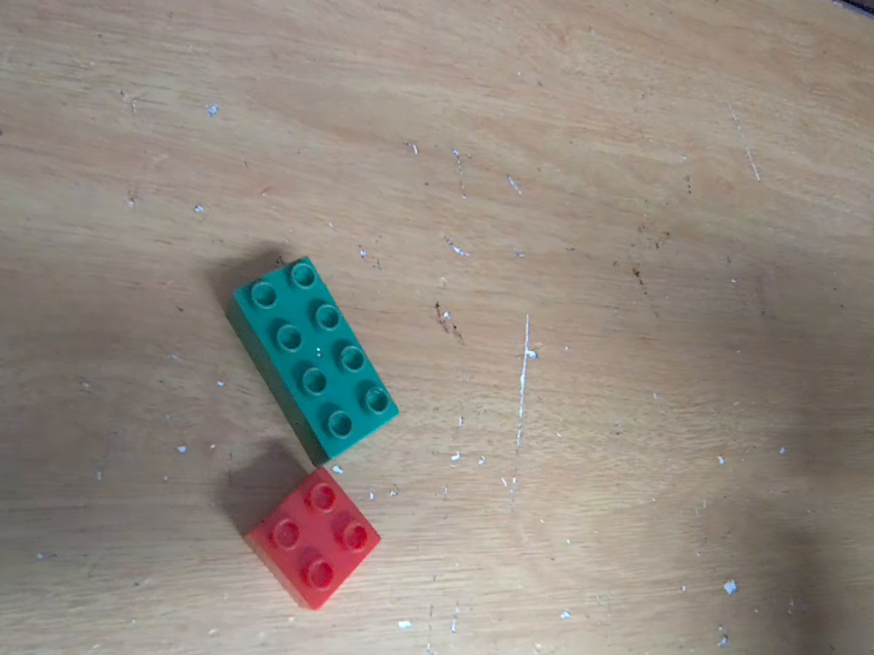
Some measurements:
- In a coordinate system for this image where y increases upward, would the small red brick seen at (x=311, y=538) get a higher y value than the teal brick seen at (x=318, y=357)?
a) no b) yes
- a
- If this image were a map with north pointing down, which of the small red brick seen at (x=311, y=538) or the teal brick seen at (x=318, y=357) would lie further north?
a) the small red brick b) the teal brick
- a
